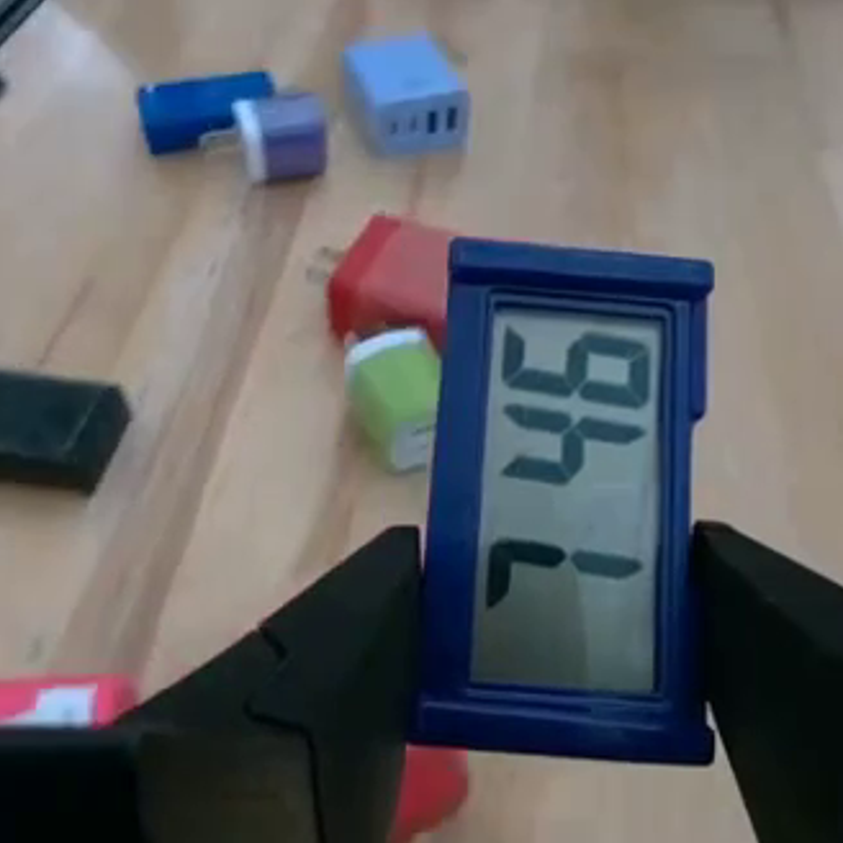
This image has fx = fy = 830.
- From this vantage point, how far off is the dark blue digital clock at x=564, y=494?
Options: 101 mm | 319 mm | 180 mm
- 101 mm
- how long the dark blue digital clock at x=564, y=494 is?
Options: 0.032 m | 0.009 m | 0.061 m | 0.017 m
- 0.061 m
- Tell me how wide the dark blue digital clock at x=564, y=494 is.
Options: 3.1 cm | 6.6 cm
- 3.1 cm
